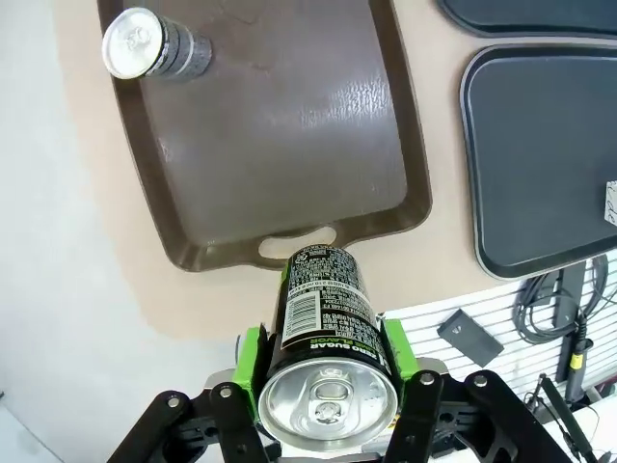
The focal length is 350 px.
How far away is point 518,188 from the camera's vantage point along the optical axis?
0.34m

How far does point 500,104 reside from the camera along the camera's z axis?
0.31 metres

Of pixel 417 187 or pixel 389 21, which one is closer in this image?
pixel 389 21

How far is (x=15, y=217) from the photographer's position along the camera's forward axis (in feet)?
1.37

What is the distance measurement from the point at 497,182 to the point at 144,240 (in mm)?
414

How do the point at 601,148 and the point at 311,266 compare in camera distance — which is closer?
the point at 311,266

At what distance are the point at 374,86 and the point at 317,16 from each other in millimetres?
88

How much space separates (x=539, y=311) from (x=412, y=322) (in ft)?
0.87

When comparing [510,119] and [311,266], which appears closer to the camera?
[311,266]

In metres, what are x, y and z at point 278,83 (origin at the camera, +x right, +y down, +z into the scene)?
(-0.029, -0.148, 0.317)

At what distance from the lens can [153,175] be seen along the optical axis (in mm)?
348

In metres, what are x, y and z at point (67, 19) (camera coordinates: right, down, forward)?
(-0.292, -0.262, 0.291)

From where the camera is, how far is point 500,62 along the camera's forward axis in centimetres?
29.1

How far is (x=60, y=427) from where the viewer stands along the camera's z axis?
104.0cm

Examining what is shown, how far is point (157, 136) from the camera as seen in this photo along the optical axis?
0.34 metres

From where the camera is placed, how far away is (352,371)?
4.35 inches

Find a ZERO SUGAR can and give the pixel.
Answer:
(323,299)

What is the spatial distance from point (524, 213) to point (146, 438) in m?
0.41
